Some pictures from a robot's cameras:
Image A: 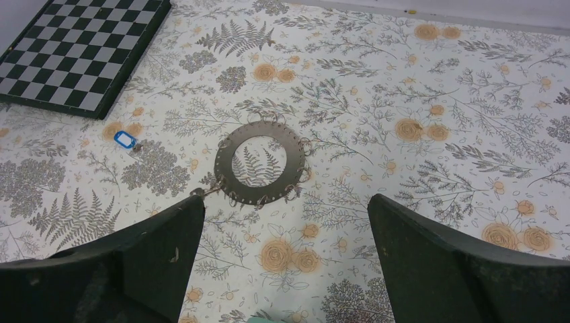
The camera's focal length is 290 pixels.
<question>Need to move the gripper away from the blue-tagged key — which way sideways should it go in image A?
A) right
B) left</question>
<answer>A) right</answer>
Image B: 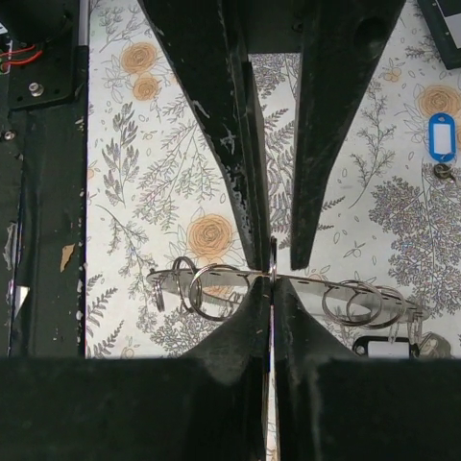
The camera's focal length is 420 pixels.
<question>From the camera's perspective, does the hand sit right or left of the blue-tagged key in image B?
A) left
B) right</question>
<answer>A) left</answer>
